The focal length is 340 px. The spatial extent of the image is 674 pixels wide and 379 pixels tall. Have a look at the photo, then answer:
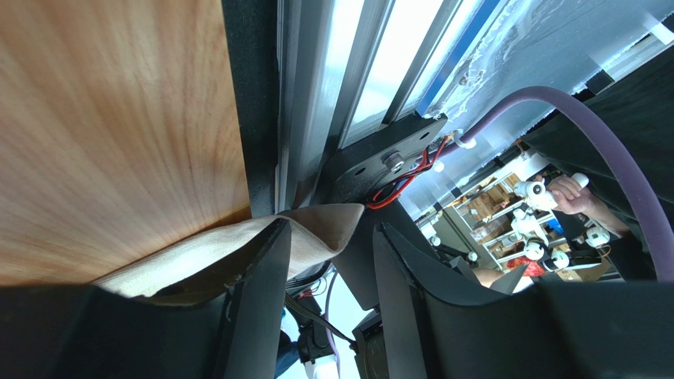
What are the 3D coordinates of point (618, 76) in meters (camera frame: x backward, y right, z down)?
(-0.476, 0.405, -0.159)

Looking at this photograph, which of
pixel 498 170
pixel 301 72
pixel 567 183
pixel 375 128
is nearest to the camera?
pixel 301 72

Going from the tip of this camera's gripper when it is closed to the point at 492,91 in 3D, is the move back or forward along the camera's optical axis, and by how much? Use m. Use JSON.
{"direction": "forward", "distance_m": 0.048}

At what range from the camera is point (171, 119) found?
7.3 centimetres

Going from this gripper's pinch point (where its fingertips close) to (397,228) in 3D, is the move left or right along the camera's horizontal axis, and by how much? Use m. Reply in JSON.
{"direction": "right", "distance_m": 0.041}

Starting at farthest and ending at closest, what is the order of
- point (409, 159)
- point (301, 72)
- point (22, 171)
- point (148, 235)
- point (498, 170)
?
point (498, 170)
point (409, 159)
point (148, 235)
point (301, 72)
point (22, 171)

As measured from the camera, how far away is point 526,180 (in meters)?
0.973

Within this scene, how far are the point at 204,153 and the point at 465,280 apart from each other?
0.074 meters

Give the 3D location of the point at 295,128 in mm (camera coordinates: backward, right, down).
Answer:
(-117, -13, -21)

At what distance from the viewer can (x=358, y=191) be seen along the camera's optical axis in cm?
19.0

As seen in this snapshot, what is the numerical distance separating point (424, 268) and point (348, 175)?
71 millimetres

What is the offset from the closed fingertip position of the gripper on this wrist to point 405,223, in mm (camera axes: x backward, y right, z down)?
(-62, 46, 5)

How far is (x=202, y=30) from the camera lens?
5.9cm

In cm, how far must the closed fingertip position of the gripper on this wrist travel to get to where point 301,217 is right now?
2.1

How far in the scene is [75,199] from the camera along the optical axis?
0.248 feet

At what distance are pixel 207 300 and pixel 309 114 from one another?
2.54 inches

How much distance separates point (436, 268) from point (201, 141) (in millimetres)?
70

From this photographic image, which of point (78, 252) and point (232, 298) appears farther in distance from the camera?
point (78, 252)

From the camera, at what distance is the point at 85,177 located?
0.072 m

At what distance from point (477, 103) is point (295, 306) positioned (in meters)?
0.642

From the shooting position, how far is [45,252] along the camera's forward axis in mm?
86

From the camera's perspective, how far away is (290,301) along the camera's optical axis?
732 mm

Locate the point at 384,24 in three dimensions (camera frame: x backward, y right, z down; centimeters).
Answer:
(-8.7, 1.3, -4.2)

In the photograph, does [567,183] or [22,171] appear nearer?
[22,171]

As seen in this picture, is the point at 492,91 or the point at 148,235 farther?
the point at 492,91

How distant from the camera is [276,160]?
0.156m

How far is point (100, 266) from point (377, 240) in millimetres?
94
